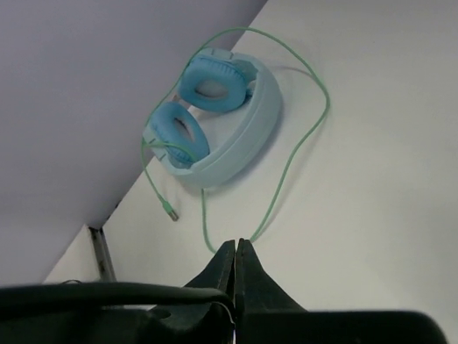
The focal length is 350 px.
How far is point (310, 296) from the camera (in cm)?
30.0
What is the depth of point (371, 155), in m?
0.318
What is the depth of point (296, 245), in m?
0.333
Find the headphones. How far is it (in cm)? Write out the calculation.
Pixel: (222, 82)
Edge pixels: (174, 175), (257, 60)
Apparent size = √((257 - 174)² + (175 - 60)²) = 142 px
Physical size ≈ 17.4 cm
Depth = focal length × physical size / apparent size = 350 × 17.4 / 142 = 42.9 cm
